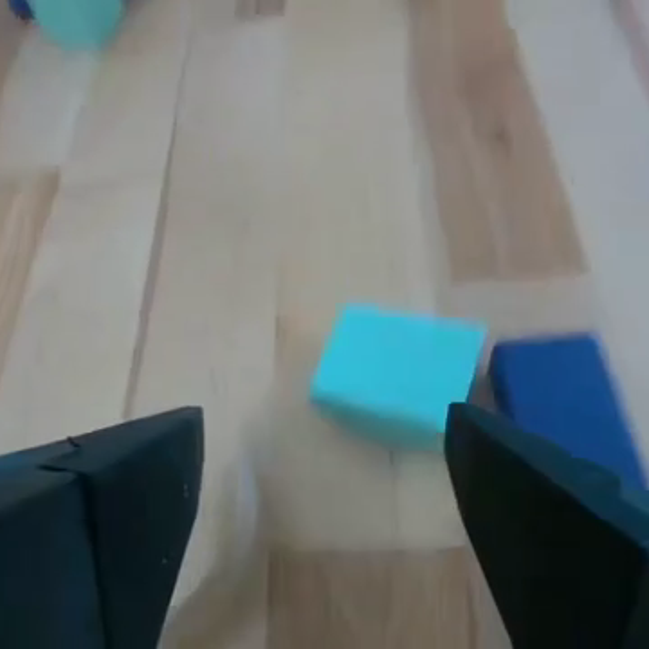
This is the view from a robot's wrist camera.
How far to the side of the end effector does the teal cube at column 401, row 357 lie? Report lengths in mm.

21 millimeters to the right.

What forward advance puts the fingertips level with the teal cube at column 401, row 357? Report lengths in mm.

Around 33 millimeters.

